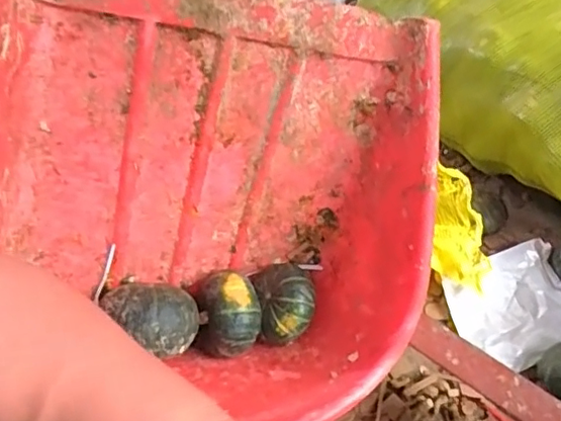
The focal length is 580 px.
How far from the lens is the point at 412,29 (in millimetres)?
578

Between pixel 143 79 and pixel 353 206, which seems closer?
pixel 143 79

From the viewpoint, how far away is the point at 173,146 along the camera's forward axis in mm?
630

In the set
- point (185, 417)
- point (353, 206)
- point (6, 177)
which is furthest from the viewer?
point (353, 206)

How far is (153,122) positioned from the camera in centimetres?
60.4

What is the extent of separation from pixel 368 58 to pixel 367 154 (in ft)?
0.390

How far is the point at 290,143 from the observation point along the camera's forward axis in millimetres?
659

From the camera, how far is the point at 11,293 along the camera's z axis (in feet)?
0.979

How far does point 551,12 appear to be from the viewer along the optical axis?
963 mm

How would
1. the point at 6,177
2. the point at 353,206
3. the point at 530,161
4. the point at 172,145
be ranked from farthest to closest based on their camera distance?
the point at 530,161, the point at 353,206, the point at 172,145, the point at 6,177

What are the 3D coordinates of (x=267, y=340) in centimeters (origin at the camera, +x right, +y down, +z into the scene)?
(-1.7, 16.7, 74.3)

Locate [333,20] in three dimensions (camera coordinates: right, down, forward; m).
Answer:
(0.052, -0.187, 0.568)

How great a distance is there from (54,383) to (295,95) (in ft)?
1.369

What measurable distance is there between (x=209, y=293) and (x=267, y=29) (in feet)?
1.067

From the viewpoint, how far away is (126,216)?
0.672 metres

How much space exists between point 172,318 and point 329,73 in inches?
12.50

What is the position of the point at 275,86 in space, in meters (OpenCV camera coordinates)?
(-0.005, -0.130, 0.606)

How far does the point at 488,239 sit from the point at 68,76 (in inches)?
28.59

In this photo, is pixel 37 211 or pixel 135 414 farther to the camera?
pixel 37 211

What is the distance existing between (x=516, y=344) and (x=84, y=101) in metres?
0.696

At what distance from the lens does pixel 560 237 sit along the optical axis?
1012mm

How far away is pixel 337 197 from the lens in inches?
28.23

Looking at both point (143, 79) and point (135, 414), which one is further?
point (143, 79)
